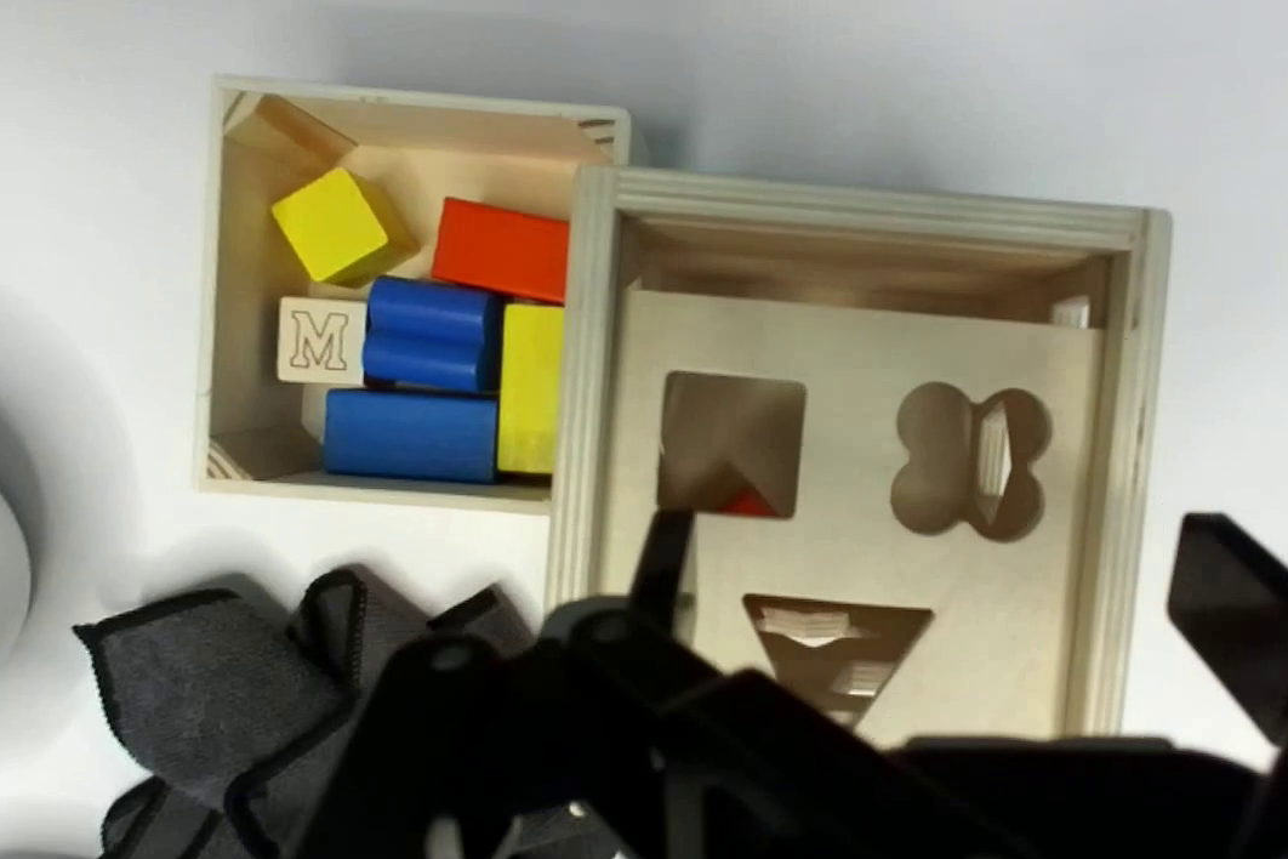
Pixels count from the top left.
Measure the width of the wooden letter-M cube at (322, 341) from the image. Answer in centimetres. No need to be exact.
3

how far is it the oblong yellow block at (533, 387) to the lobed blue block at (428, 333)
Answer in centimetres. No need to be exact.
4

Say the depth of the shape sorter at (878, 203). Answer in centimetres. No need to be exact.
19

